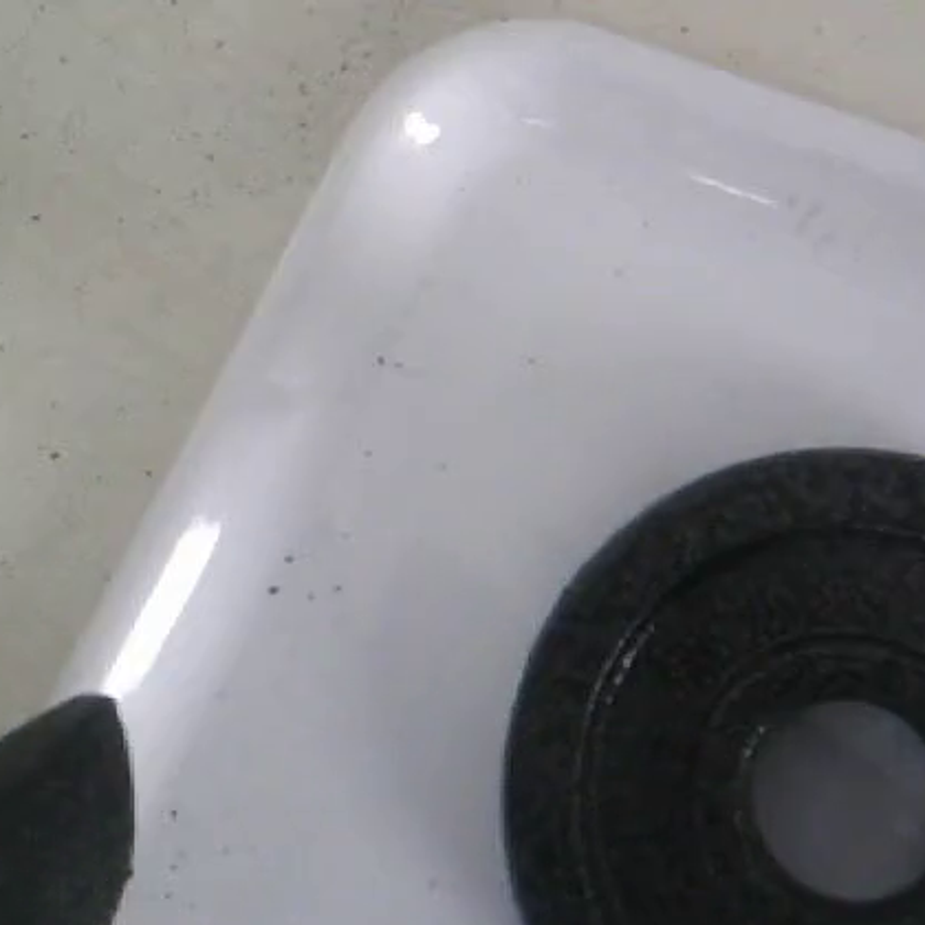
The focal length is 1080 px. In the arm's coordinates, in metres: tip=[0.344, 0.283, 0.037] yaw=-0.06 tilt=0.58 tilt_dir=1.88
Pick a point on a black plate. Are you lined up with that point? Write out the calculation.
Black plate: at (646, 730)
Spot straight below the gripper: (626, 755)
Offset right in the image ≈ 0.003 m
Offset up in the image ≈ 0.003 m
Image right, in the arm's axes = (cos(yaw), sin(yaw)) = (cos(-0.06), sin(-0.06)) = (0.998, -0.060)
Image up, in the arm's axes = (-sin(yaw), cos(yaw)) = (0.060, 0.998)
Move = offset right × image right + offset up × image up = 0.003 × (0.998, -0.060) + 0.003 × (0.060, 0.998) = (0.003, 0.003) m
Target = tip + move = (0.344, 0.283) + (0.003, 0.003) = (0.347, 0.286) m
Distance to move = √(0.003² + 0.003²) = 0.004 m
Lined up (within 0.02 m)? 0.004 < 0.02, so yes
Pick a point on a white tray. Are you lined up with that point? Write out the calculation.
White tray: at (560, 331)
Spot straight below the gripper: (626, 755)
Offset right in the image ≈ -0.015 m
Offset up in the image ≈ 0.063 m
Image right, in the arm's axes = (cos(yaw), sin(yaw)) = (cos(-0.06), sin(-0.06)) = (0.998, -0.060)
Image up, in the arm's axes = (-sin(yaw), cos(yaw)) = (0.060, 0.998)
Move = offset right × image right + offset up × image up = -0.015 × (0.998, -0.060) + 0.063 × (0.060, 0.998) = (-0.011, 0.064) m
Target = tip + move = (0.344, 0.283) + (-0.011, 0.064) = (0.333, 0.347) m
Distance to move = √((-0.011)² + 0.064²) = 0.065 m
Lined up (within 0.02 m)? 0.065 ≥ 0.02, so no
